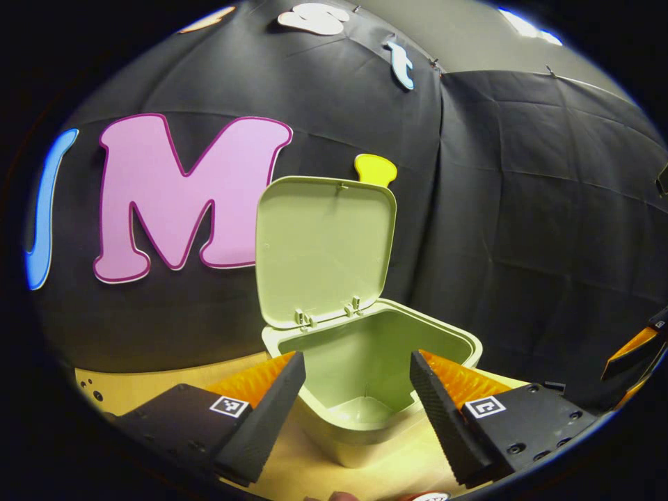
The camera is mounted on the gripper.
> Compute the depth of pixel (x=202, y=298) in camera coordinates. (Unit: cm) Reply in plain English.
Along the camera's viewing axis, pixel (x=202, y=298) is 36.4cm out.
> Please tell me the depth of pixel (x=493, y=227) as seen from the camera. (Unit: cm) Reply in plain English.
Looking through the camera, pixel (x=493, y=227) is about 63.4cm away.
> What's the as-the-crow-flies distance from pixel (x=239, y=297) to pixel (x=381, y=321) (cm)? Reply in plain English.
Pixel (x=381, y=321) lies at a distance from pixel (x=239, y=297) of about 28.0cm.
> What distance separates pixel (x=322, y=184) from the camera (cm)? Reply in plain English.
Seen from the camera, pixel (x=322, y=184) lies at a depth of 26.4cm.
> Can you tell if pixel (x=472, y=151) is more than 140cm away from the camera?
no
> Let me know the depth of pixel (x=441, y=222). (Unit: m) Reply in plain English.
Measured from the camera, pixel (x=441, y=222) is 0.767m away.
